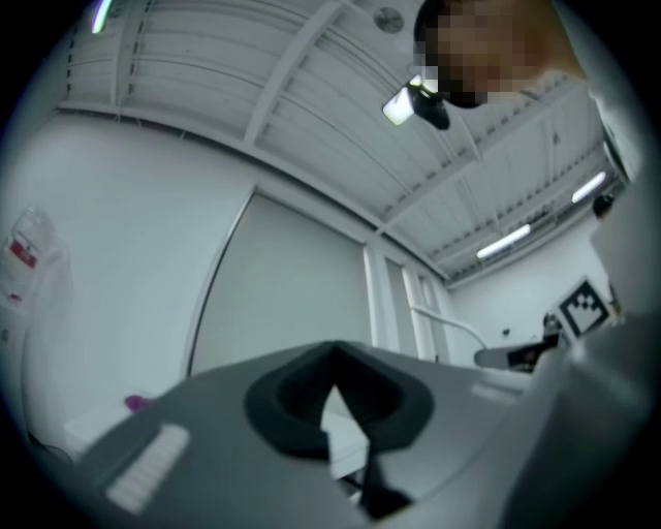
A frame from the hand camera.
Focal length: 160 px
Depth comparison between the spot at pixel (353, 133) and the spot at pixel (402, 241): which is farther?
The spot at pixel (402, 241).

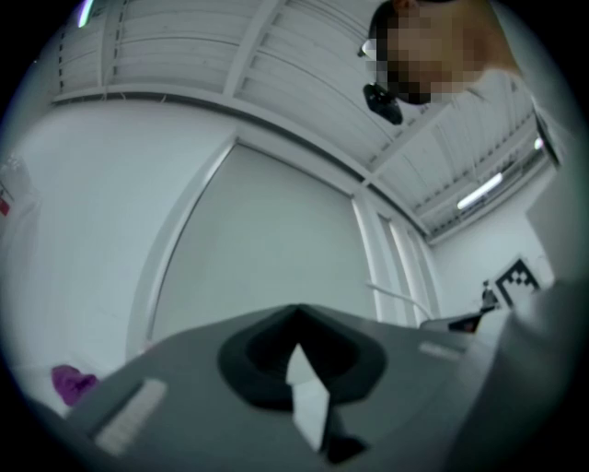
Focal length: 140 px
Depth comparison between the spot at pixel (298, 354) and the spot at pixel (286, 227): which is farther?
The spot at pixel (286, 227).

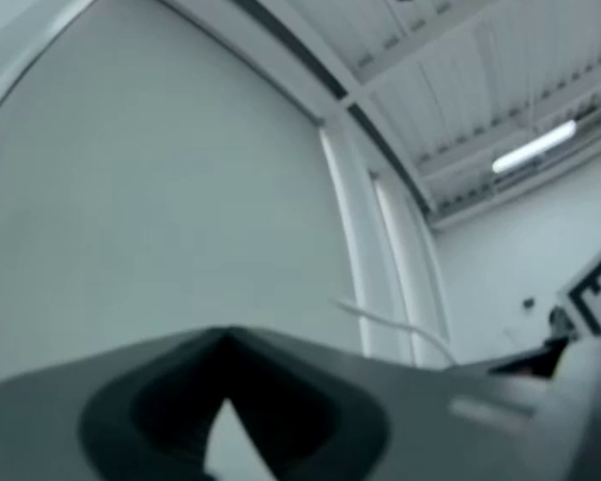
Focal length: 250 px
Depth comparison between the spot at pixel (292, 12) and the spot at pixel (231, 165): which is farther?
The spot at pixel (292, 12).

